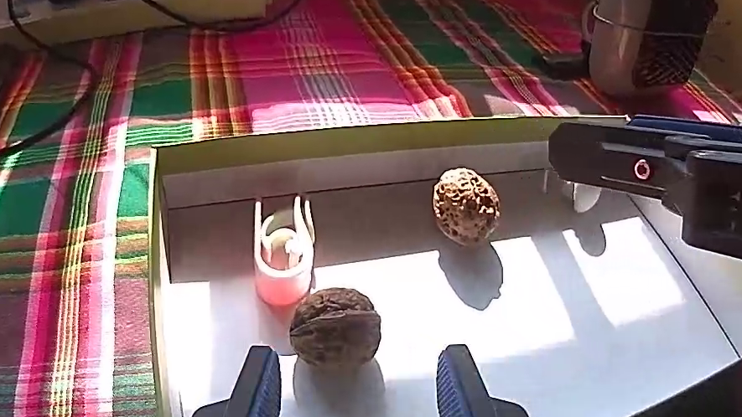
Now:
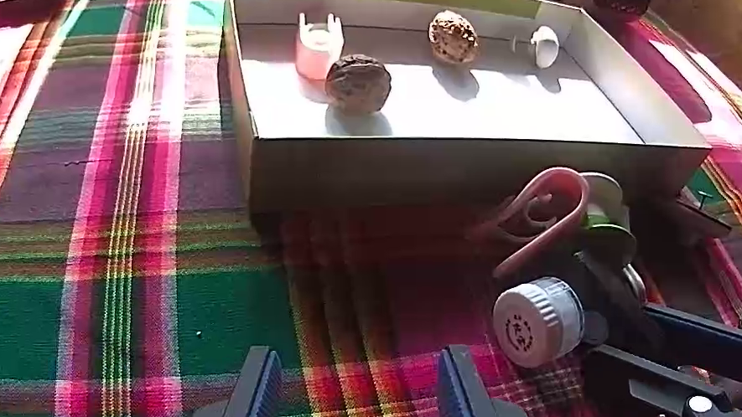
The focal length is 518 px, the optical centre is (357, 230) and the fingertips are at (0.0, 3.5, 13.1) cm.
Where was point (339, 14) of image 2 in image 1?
[310, 190]
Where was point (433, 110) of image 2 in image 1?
[441, 323]
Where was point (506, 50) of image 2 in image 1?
[536, 193]
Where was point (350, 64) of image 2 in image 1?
[319, 313]
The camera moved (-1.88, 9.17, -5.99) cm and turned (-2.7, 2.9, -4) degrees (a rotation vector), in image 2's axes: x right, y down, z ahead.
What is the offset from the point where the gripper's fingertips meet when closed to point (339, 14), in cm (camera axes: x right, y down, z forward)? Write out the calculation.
In image 1: (310, 190)
Lens distortion: too large to triangulate
Depth by eye ≈ 28.3 cm
Right of the camera ≈ -1.1 cm
Down from the camera ≈ -12.6 cm
From the fingertips = (right, down, depth) − fingertips = (-1.1, -12.6, 28.3) − (0.0, 3.5, 13.1) = (-1.1, -16.1, 15.2) cm
Would closing now pinch that exact spot? no
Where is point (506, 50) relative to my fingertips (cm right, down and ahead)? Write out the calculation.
In image 1: (536, 193)
Lens distortion: too large to triangulate
Depth by eye ≈ 31.5 cm
Right of the camera ≈ 9.8 cm
Down from the camera ≈ -11.8 cm
From the fingertips = (right, down, depth) − fingertips = (9.8, -11.8, 31.5) − (0.0, 3.5, 13.1) = (9.8, -15.3, 18.4) cm
Would closing now pinch that exact spot? no
